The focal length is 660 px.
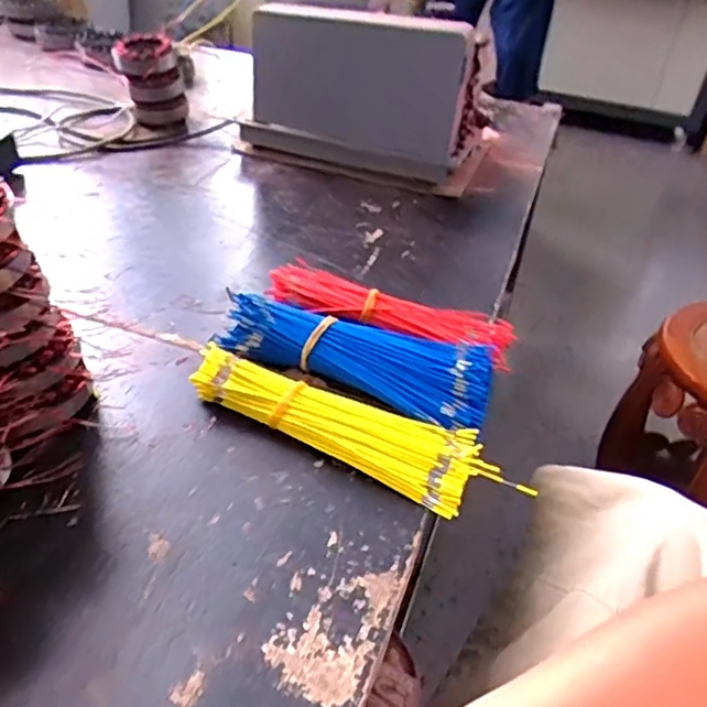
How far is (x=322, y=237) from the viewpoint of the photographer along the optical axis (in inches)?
31.18

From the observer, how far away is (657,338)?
0.99m

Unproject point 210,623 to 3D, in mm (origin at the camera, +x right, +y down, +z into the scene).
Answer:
(-87, 165, 403)

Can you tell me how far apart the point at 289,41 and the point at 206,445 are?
0.74 m

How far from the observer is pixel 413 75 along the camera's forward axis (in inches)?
35.99

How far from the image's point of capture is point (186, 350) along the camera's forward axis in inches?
23.75

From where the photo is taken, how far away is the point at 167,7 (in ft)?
6.55

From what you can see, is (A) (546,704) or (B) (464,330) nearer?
(A) (546,704)

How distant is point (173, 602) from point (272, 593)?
0.06 m

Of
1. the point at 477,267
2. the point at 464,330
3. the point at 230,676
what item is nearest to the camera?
the point at 230,676

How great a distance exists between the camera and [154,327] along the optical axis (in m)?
0.63

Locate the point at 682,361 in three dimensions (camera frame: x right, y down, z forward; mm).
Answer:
(469, 12, 942)

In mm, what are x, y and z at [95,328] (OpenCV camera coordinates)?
(-242, -23, 618)

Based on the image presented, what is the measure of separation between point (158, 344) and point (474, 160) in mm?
574

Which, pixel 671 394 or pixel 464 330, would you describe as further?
pixel 671 394

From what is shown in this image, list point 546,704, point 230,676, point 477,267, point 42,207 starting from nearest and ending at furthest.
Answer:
point 546,704 < point 230,676 < point 477,267 < point 42,207

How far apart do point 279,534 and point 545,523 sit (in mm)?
262

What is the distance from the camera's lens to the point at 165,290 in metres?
0.68

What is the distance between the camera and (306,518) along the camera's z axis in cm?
47.2

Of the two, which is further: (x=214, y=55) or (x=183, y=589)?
(x=214, y=55)

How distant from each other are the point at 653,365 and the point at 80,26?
1194 mm

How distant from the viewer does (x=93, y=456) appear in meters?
0.51

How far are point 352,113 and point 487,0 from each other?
1178 millimetres
